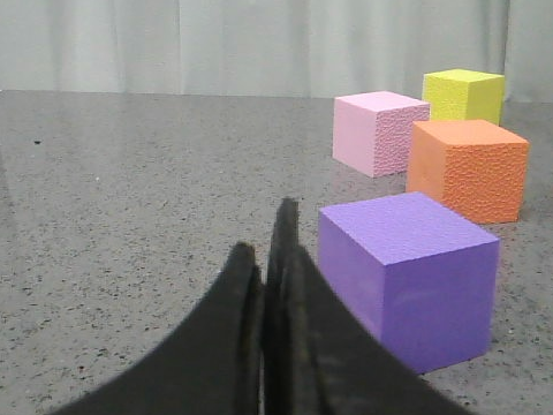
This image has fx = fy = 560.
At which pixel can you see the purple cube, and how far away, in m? column 408, row 276, 0.236 meters
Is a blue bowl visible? No
